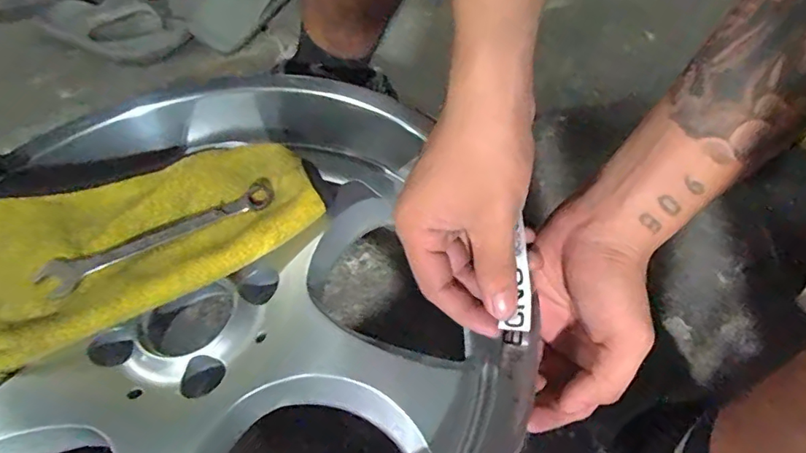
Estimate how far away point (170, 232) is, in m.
0.350
